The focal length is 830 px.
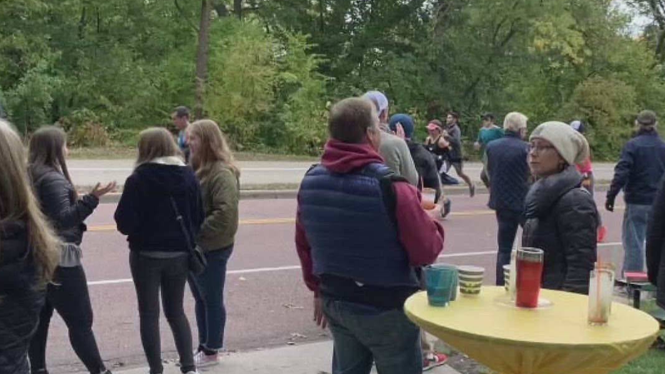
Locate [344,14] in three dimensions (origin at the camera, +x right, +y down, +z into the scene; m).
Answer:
(0.48, -6.64, 32.16)

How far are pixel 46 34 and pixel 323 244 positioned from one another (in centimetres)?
2472

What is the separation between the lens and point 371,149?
374 centimetres

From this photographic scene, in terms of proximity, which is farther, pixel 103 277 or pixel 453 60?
pixel 453 60

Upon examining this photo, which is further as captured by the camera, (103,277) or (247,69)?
(247,69)

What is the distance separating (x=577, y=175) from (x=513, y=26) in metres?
27.1

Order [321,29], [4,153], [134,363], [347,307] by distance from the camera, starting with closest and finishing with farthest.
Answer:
[4,153], [347,307], [134,363], [321,29]

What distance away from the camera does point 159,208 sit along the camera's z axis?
17.3 ft

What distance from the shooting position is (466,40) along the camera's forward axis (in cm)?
2984

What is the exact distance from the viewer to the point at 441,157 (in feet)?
56.8

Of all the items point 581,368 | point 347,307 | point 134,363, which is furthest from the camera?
point 134,363

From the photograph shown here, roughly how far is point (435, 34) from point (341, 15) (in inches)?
157

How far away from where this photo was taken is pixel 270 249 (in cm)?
1088

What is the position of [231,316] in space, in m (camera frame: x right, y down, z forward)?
(-0.91, 1.17, 7.59)

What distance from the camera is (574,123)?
7.39 metres

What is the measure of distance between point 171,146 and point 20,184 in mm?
2992

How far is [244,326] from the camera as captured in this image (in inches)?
287

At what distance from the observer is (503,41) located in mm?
30313

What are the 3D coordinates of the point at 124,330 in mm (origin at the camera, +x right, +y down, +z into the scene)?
(-1694, 1178, 6967)

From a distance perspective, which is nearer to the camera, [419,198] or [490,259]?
[419,198]

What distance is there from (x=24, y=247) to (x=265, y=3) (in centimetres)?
3029

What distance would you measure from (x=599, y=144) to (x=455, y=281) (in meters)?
30.6

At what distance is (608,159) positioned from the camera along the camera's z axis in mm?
32034
